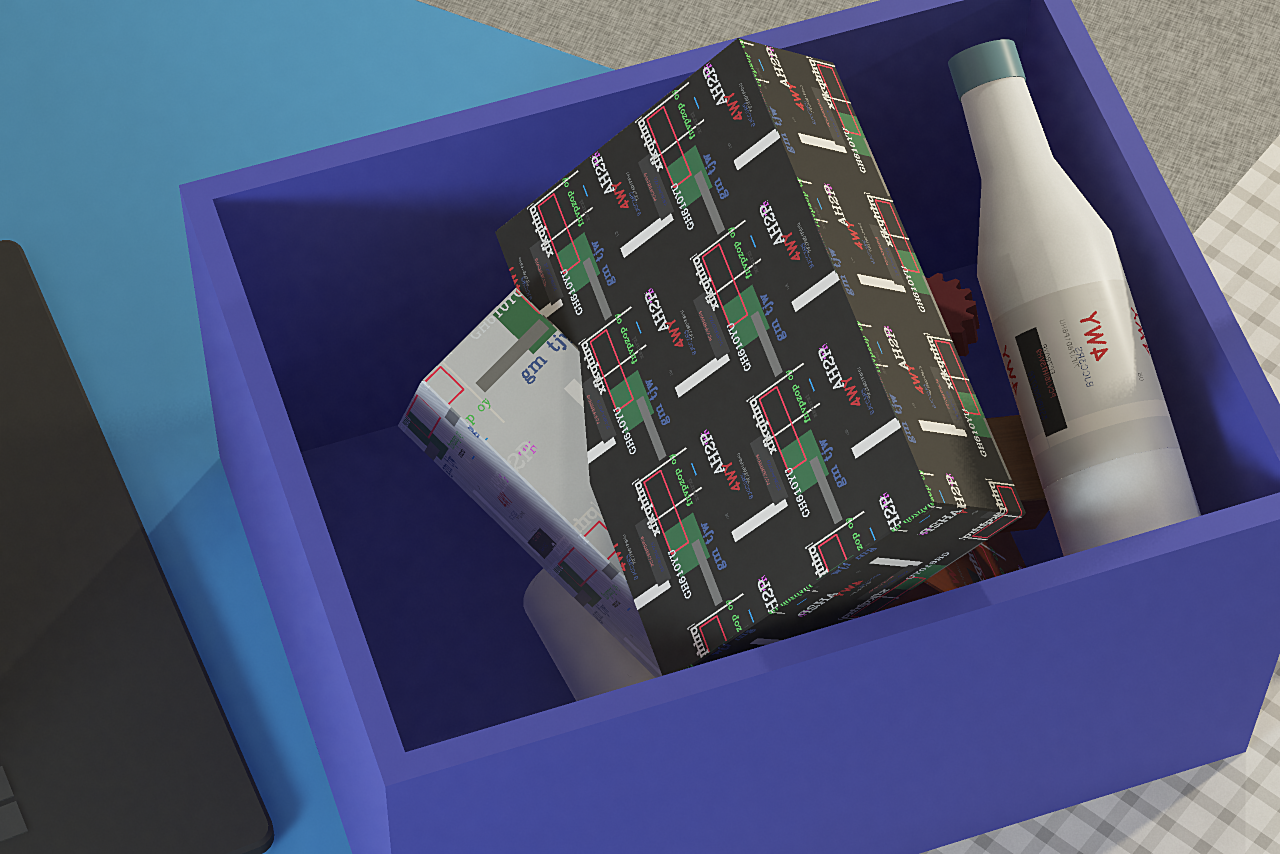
**Guess how far the point at <882, 449> is from the lens.
(A) 3.12 m (B) 1.42 m**
(B) 1.42 m

**Range to the point at <1093, 23>?
(A) 0.38 m (B) 1.54 m (C) 0.77 m (D) 3.10 m**
(D) 3.10 m

**Between the point at <1093, 23> and the box near <758, 363>, how far is it?
(A) 4.60 m (B) 1.69 m (C) 2.79 m (D) 7.58 m**
(B) 1.69 m

**What's the range from the camera to the bottle near <1066, 324>?
(A) 1.54 m (B) 3.26 m (C) 0.34 m (D) 0.72 m**
(A) 1.54 m

